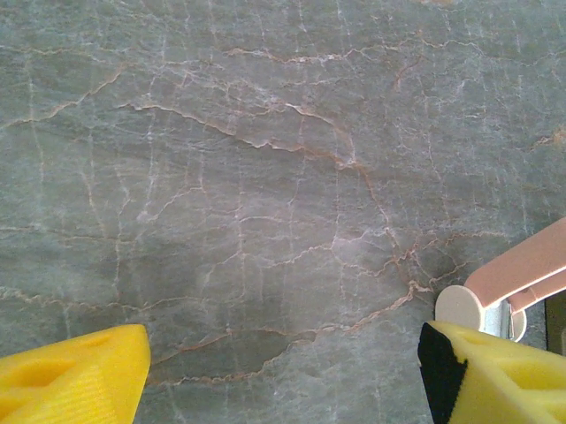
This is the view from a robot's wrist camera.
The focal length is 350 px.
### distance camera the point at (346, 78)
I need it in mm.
170 mm.

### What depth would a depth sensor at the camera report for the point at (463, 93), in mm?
196 mm.

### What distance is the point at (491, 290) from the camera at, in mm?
142 mm.

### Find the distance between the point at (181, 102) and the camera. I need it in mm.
141 mm.

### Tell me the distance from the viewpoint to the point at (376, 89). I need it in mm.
175 mm.

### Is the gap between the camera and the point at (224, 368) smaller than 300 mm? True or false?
True.

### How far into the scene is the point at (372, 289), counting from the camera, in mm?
158 mm.

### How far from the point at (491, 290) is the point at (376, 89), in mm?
107 mm.

